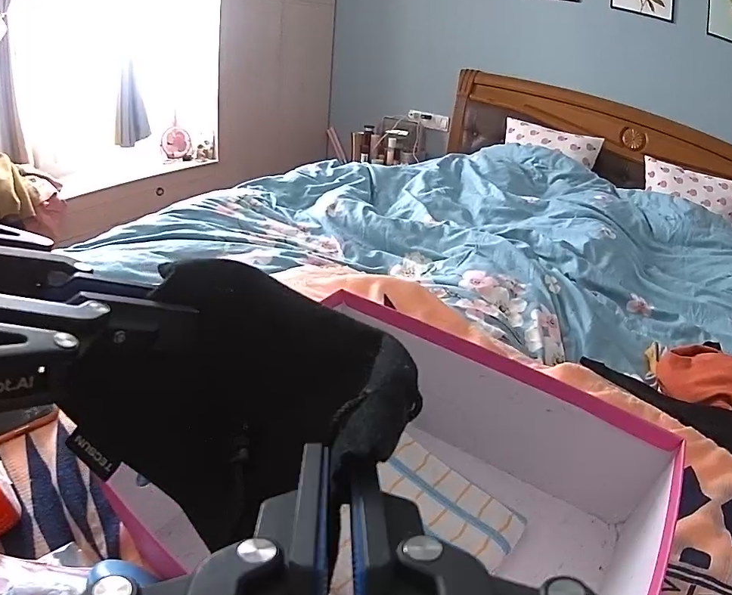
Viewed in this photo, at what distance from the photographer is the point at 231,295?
0.575 ft

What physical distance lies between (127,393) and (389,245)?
926 millimetres

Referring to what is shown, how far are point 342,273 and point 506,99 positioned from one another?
172.5 cm

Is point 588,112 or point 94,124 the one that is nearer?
point 588,112

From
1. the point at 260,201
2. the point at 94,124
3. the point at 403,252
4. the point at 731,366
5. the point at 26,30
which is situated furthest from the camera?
the point at 94,124

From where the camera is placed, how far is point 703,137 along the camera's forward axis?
144.8 cm

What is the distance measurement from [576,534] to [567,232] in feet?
3.29

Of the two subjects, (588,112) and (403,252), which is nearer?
(403,252)

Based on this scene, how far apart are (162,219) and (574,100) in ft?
5.66

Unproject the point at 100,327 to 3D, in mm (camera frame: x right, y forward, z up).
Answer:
(-84, 131, -8)

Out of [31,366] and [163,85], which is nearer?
[31,366]

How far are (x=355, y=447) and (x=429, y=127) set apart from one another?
249.4 cm

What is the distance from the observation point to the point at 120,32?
1837 mm

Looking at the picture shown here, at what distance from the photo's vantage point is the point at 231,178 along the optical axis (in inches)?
98.31

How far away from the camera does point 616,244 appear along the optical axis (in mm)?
1117

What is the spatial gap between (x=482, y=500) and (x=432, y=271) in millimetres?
661

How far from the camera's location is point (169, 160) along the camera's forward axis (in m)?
2.31

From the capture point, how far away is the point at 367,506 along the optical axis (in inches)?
3.46

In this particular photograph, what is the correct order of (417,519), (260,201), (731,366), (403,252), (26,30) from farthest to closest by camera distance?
(26,30) → (260,201) → (403,252) → (731,366) → (417,519)

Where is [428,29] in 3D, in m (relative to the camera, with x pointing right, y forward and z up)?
(0.350, 2.191, 1.440)

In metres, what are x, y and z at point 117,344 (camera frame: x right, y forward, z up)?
(-0.086, 0.145, -0.015)

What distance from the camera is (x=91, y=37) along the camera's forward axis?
5.727ft

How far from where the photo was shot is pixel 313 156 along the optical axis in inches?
113.22
